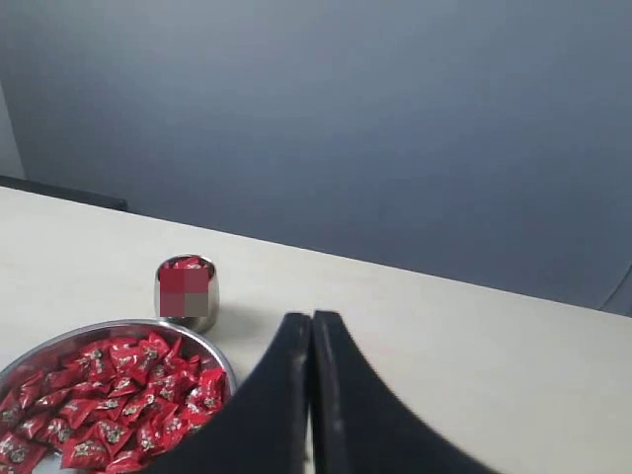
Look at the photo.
How far back from the lens is the point at [26, 118]? Answer in a sentence.
The z-distance from the camera to the point at [26, 118] is 1.109 m.
depth of the point at [409, 268] relative to the point at [322, 364], how much more
Answer in a sentence.
The front-to-back separation from the point at [322, 364] back to the point at [409, 268] is 0.938 m.
Compute the norm of the vector from the point at [555, 401] to the cup @ [186, 296]. Answer in a sentence.
The real-world distance between the point at [555, 401] and the cup @ [186, 296] is approximately 0.419 m.
Looking at this photo, would you say the point at [475, 353] is nearer to the camera than the point at [324, 230]? (Y/N)
Y
The point at [35, 83] vs the point at [555, 401]: is the first one farther from the camera? (Y/N)
Y
How far does the point at [475, 353] sit from the point at [409, 268]? Answer in a sentence.
In the real scene, the point at [409, 268] and the point at [475, 353] are separated by 0.442 m, point to point.
